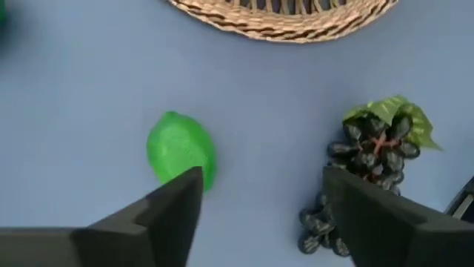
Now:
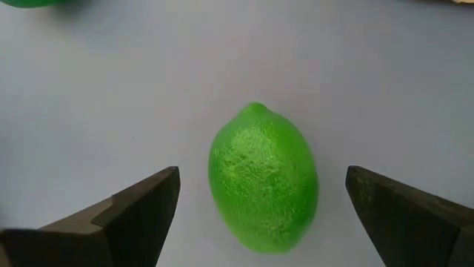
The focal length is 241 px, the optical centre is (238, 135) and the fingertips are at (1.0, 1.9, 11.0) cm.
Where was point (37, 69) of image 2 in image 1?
out of view
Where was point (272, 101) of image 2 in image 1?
[180, 106]
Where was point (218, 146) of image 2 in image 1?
[153, 138]
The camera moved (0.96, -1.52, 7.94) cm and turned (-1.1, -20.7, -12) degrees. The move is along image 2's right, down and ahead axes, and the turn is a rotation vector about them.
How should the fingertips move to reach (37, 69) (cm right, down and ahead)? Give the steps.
Same point in image 1: out of view, so can't triangulate
Depth by eye ≈ 18.9 cm
Right of the camera ≈ -16.1 cm
Down from the camera ≈ -5.3 cm
Offset = (right, down, depth) - fingertips = (-16.1, -5.3, 18.9) - (1.0, 1.9, 11.0) = (-17.1, -7.2, 7.9) cm
If I closed now, would that point be between the fingertips? no
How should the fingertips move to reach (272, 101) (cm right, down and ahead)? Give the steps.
Same point in image 1: (180, 106)
Lens distortion: small
Corrected for the turn = (180, 106) rotated by (1.1, 20.7, 12) degrees = (275, 100)
Shift in x = 275 - 272 = 3 px, too small to triangulate
Depth by eye ≈ 14.9 cm
Right of the camera = (x - centre x) * depth / focal length = (272 - 238) * 14.9 / 241 = 2.1 cm
Down from the camera = (y - centre y) * depth / focal length = (101 - 135) * 14.9 / 241 = -2.1 cm
Offset = (right, down, depth) - fingertips = (2.1, -2.1, 14.9) - (1.0, 1.9, 11.0) = (1.1, -4.0, 3.9) cm
If I closed now, would that point be between the fingertips? no
